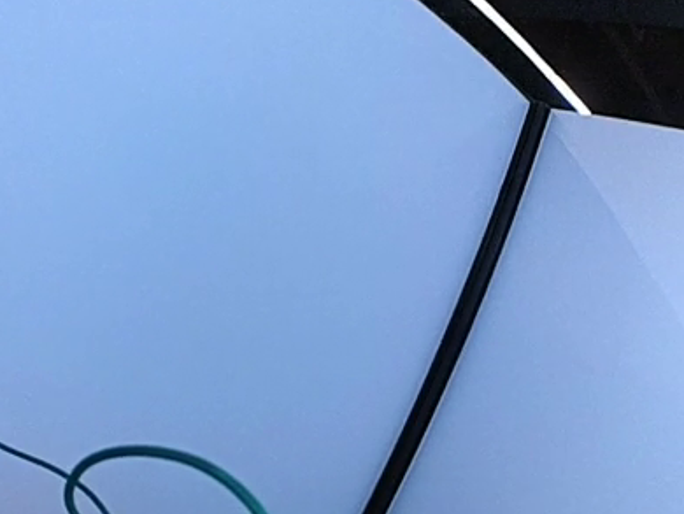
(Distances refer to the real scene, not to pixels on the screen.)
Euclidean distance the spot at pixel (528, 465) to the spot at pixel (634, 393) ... 20.6cm
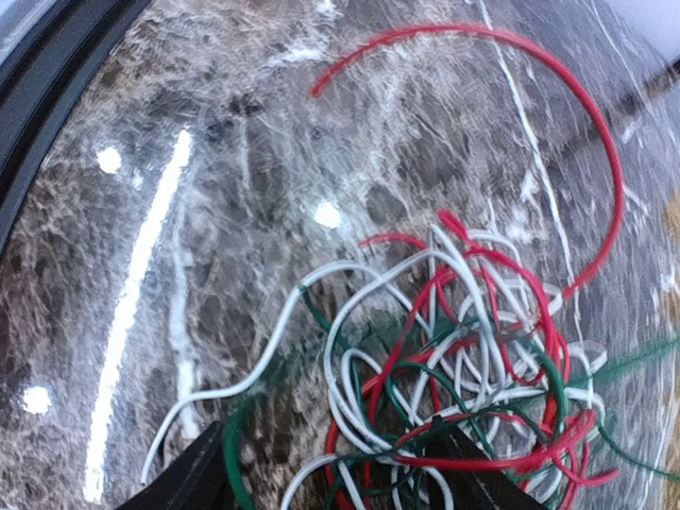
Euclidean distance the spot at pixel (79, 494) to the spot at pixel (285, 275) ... 10.1cm
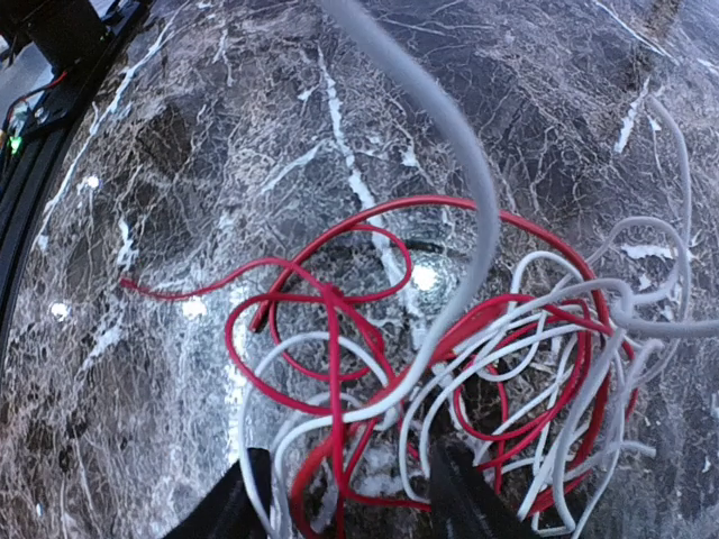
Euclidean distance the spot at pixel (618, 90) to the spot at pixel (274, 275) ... 20.7cm
